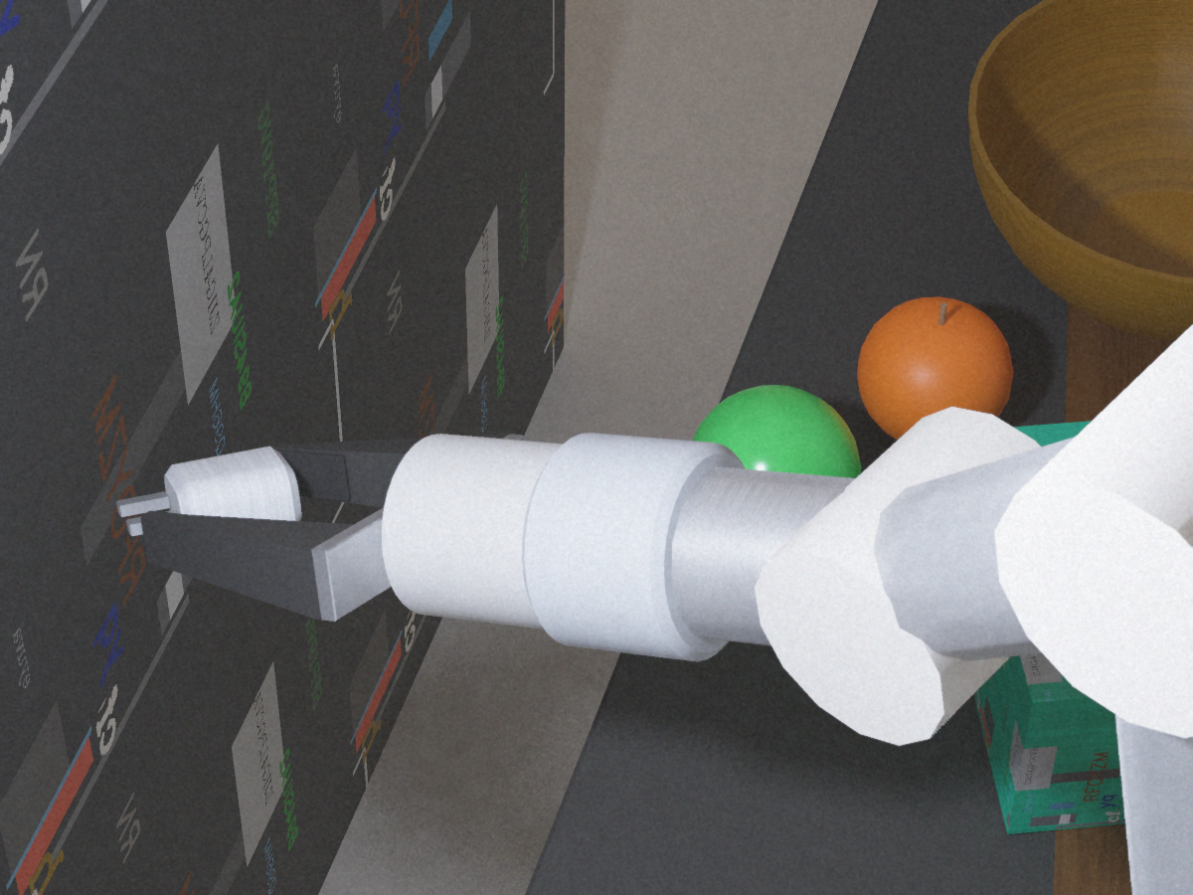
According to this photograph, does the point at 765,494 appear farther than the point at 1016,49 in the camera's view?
No

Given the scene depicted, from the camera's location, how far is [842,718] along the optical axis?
0.91 m

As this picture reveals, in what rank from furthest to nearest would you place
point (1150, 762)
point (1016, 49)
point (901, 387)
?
1. point (1016, 49)
2. point (901, 387)
3. point (1150, 762)

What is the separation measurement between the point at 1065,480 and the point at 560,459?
299 millimetres

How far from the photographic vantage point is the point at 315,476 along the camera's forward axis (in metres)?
1.05

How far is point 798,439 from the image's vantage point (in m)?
1.16

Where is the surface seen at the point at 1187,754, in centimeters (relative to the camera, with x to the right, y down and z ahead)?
(13.4, 7.0, 70.7)

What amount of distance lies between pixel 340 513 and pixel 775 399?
0.57 metres

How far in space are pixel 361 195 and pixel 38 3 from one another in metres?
0.46

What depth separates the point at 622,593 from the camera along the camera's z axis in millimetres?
918

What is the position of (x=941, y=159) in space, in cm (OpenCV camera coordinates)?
(15.0, -12.5, 135.5)

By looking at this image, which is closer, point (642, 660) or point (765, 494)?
point (765, 494)

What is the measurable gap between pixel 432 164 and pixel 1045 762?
723 mm

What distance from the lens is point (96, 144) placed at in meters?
1.23

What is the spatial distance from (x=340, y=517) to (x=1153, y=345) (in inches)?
22.10

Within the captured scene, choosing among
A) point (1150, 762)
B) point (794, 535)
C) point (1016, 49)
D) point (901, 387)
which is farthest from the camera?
point (1016, 49)

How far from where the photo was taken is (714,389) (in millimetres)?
2119

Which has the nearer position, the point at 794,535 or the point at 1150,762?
the point at 1150,762

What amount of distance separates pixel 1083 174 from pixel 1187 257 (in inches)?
2.35

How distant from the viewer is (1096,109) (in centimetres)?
133.7

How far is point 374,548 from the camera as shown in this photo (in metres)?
0.96

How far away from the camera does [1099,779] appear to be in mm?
1096

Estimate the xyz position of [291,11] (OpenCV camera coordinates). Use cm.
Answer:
(-13.9, -19.8, 141.9)
